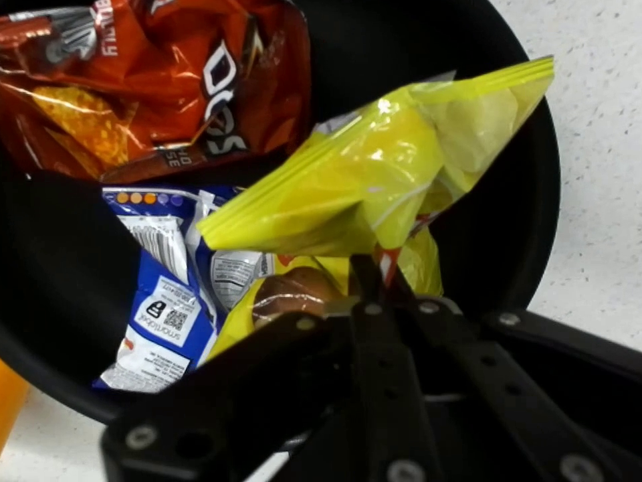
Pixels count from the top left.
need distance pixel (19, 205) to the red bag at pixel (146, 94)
Estimated: 119 mm.
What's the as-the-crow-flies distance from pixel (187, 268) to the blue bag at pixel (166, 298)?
Close to 34 mm.
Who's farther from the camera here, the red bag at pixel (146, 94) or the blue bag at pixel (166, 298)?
The blue bag is farther.
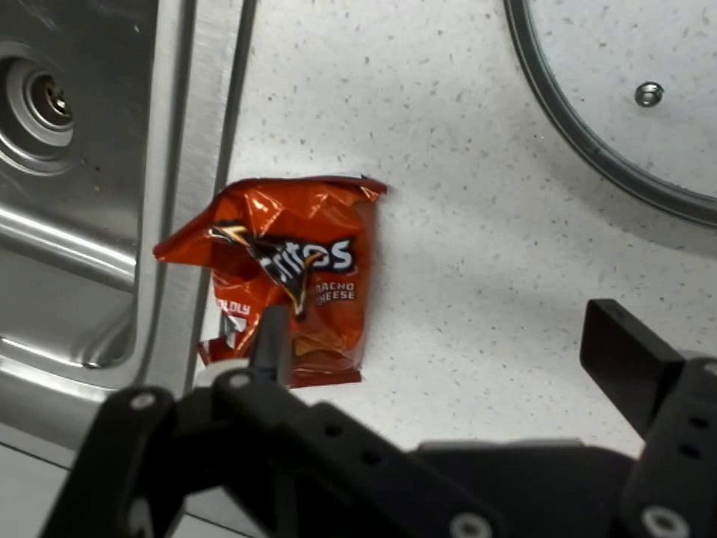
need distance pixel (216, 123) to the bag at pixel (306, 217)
Estimated: 75 mm.
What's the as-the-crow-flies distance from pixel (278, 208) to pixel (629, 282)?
Close to 191 mm.
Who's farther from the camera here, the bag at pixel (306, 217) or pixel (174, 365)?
Pixel (174, 365) is farther.
